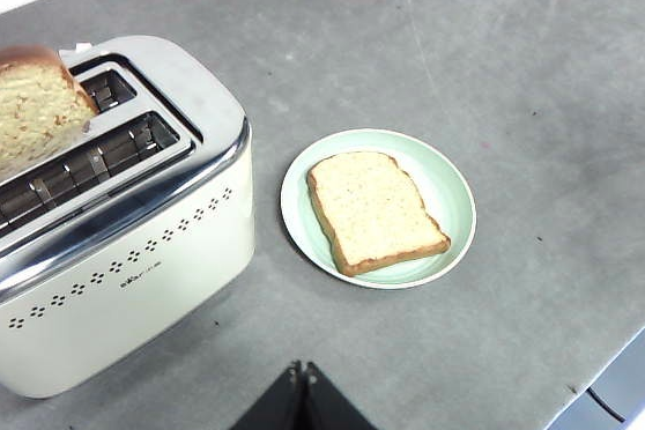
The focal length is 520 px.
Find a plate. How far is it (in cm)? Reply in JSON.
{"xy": [440, 183], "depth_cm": 58.8}
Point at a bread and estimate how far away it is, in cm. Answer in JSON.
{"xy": [377, 223], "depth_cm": 53.7}
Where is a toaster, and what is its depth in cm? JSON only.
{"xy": [60, 266], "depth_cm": 31.4}
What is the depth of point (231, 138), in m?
0.359
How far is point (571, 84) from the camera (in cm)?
68.1
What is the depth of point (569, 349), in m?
0.497
